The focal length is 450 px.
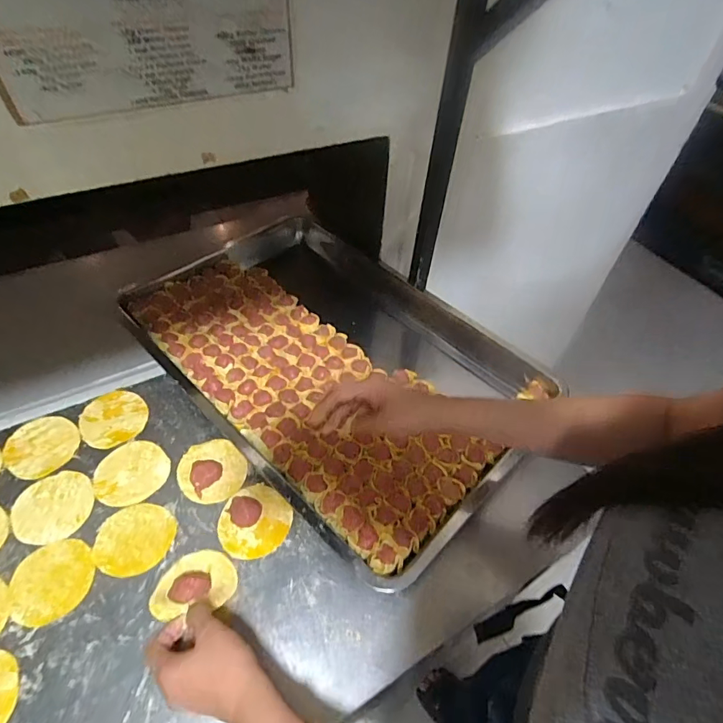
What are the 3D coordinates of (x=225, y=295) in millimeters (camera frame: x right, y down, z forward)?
(-217, -104, 731)

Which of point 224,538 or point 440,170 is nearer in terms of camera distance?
point 224,538

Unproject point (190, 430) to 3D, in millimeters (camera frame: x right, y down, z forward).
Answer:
(-227, 92, 607)

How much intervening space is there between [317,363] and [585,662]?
0.500m

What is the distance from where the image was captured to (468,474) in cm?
55.1

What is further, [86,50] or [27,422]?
[27,422]

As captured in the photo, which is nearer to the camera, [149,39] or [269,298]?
[149,39]

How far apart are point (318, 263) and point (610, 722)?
30.53 inches

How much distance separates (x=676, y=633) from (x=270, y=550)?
0.412 m

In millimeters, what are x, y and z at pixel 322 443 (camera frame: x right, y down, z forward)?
(-48, 102, 565)

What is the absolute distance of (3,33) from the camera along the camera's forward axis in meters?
0.385

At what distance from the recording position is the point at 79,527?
515 millimetres

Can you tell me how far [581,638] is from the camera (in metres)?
0.208

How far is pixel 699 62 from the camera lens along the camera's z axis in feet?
2.794

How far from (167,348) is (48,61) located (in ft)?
1.130

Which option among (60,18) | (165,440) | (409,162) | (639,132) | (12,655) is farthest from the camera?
(639,132)

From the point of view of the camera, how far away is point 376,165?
0.663 m

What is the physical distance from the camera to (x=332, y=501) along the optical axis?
1.690 ft

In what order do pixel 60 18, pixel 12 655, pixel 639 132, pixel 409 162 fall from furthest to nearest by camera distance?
pixel 639 132 > pixel 409 162 > pixel 12 655 > pixel 60 18

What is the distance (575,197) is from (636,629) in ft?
3.394

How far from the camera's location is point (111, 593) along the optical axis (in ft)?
1.549

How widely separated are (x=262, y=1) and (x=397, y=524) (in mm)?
557

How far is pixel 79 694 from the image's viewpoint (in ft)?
1.363
